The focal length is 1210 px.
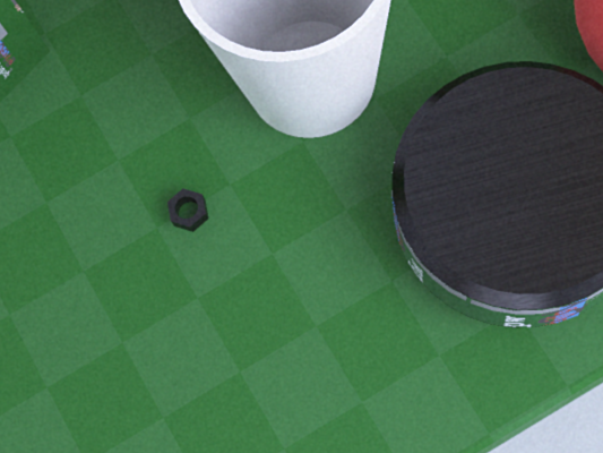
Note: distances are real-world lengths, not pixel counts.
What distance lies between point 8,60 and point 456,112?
16.5 cm

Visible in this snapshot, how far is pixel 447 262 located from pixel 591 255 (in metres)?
0.045

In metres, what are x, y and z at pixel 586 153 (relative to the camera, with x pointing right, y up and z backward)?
(0.091, 0.023, -0.389)

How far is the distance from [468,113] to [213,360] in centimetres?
12.1

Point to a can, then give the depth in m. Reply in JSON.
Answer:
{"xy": [523, 193], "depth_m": 0.387}

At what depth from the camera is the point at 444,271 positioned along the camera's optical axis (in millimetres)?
384

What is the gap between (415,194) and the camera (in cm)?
39.1

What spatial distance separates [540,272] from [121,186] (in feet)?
0.510

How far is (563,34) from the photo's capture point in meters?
0.440

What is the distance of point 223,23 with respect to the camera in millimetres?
406

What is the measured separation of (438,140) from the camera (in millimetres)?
395

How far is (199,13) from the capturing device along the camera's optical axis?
37.1 centimetres

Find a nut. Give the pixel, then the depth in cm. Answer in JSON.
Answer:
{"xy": [181, 201], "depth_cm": 43.1}

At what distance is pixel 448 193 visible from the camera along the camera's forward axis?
1.279 ft

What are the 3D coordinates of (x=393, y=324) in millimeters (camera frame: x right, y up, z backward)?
(31, -34, -415)

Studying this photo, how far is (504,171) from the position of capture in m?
0.390
